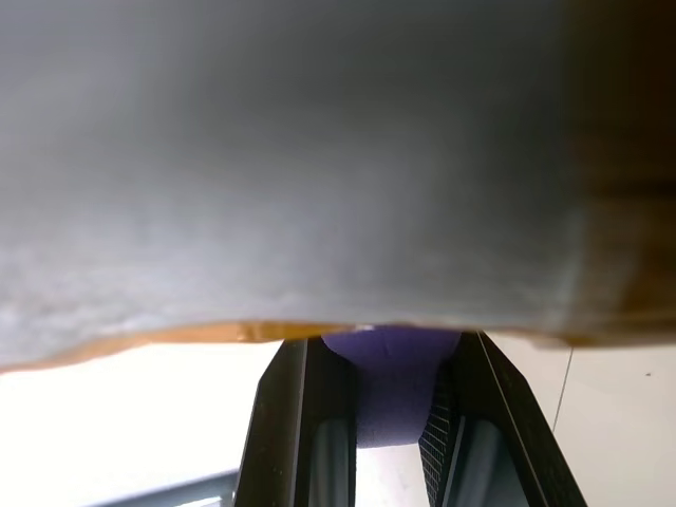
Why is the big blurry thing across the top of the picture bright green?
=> It isn't bright green; it is mostly grey, with some brown at the right.
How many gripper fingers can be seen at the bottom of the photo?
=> Two gripper fingers can be seen.
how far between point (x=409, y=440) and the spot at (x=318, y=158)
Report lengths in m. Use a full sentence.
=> A straight line from point (x=409, y=440) to the spot at (x=318, y=158) would be 0.057 m long.
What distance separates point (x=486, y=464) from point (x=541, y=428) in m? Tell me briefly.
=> The straight-line distance between point (x=486, y=464) and point (x=541, y=428) is 0.010 m.
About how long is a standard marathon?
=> A standard marathon is about 42.2 kilometres, or 26.2 miles, long.
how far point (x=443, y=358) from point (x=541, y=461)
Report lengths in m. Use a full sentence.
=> Taking depth into account, point (x=443, y=358) and point (x=541, y=461) are 0.019 m apart.
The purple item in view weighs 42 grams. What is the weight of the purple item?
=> The purple item weighs 42 grams.
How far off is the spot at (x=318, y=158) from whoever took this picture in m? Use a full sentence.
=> The distance from the camera to the spot at (x=318, y=158) is 0.053 m.
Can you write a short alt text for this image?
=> A wrist camera view of a dark gripper with a purple item between its fingers, beneath a large blurry grey surface.
